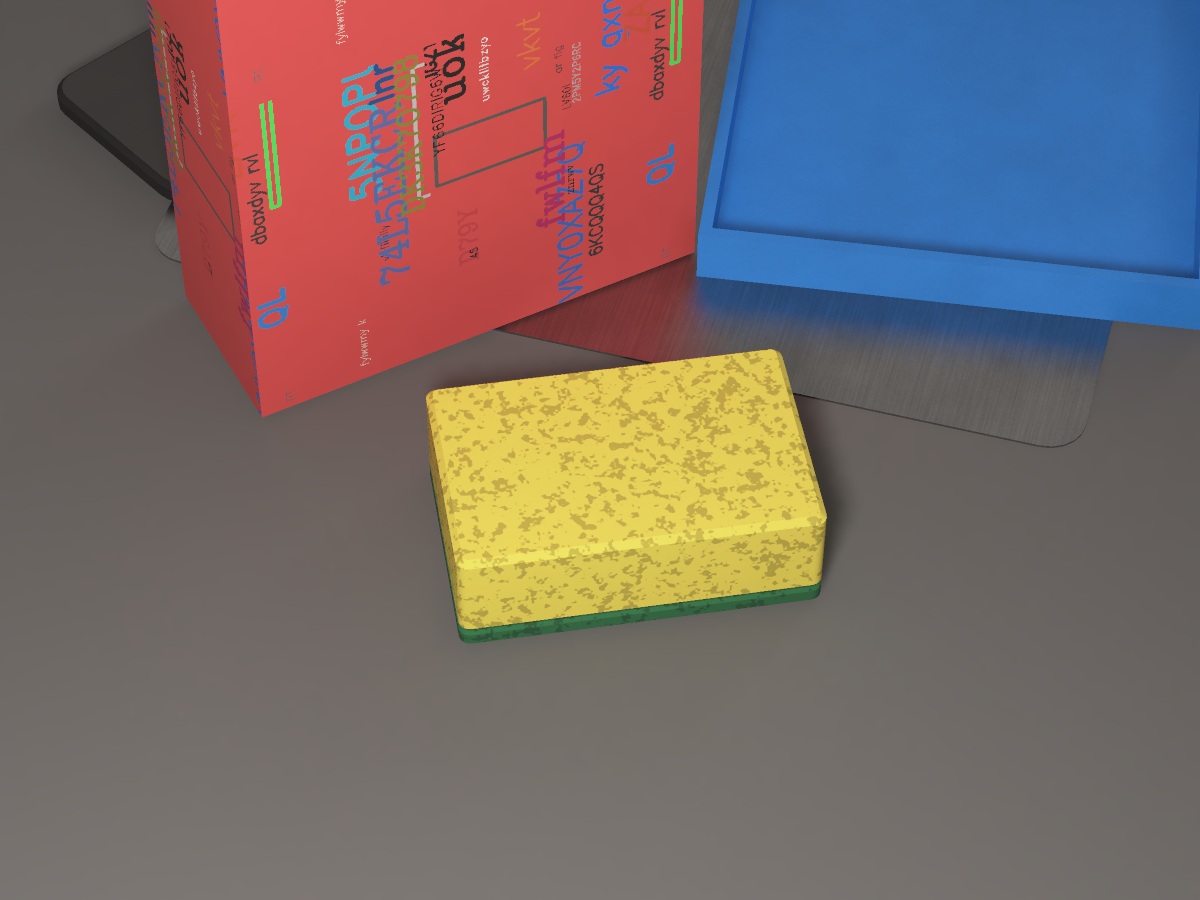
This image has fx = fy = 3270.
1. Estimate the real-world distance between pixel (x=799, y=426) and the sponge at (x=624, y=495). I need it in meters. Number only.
0.060
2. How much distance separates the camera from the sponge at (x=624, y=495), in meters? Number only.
0.965
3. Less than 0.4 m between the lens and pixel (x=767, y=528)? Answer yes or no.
no
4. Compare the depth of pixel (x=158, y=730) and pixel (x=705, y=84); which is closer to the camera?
pixel (x=158, y=730)
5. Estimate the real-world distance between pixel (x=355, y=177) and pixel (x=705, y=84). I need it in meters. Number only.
0.199
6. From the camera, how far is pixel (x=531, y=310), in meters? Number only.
1.062
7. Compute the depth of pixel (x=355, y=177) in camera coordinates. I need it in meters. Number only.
0.979
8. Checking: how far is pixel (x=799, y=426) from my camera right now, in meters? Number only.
0.985
